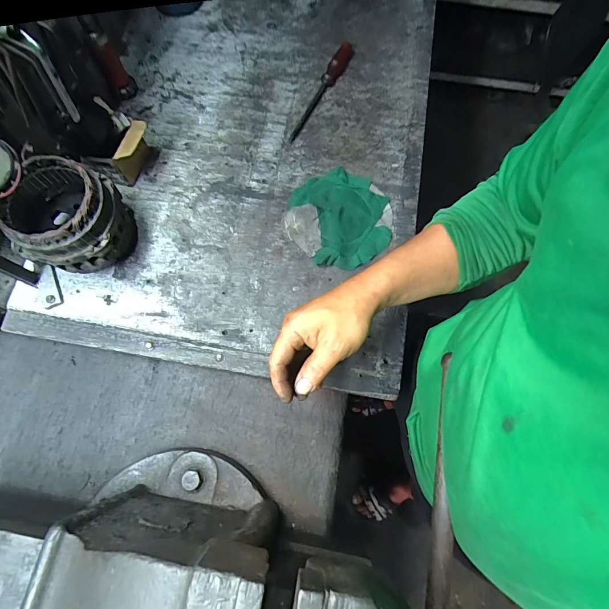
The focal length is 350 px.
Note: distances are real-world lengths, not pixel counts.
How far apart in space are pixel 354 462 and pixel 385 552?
0.951ft

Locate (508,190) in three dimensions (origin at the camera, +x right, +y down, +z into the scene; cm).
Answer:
(21.7, -12.1, 37.0)

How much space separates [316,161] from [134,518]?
54.8 cm

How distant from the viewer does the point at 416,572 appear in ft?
3.698

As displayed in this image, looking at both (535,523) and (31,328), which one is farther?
(31,328)

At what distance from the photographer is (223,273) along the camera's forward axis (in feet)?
1.724

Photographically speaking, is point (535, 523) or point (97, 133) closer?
point (535, 523)

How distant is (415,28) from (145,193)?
2.007ft

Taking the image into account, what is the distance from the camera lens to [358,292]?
356 mm

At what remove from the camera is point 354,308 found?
0.347 meters

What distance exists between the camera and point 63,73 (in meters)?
0.426

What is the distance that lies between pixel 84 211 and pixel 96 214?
12 millimetres

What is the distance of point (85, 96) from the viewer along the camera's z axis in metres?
0.471

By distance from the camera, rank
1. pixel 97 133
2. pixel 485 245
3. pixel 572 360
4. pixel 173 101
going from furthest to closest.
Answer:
pixel 173 101, pixel 97 133, pixel 485 245, pixel 572 360

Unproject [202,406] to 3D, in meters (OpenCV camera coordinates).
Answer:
(-0.147, 0.147, 0.499)

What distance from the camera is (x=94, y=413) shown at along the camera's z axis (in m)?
0.499

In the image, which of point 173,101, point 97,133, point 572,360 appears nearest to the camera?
point 572,360

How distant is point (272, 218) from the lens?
558 mm

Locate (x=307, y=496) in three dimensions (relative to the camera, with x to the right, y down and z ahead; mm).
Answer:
(4, 255, 462)

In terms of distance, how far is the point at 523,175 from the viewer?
341 millimetres

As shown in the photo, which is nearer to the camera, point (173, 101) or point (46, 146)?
point (46, 146)

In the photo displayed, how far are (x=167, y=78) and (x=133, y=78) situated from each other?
59 millimetres

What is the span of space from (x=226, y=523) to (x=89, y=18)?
74.0cm
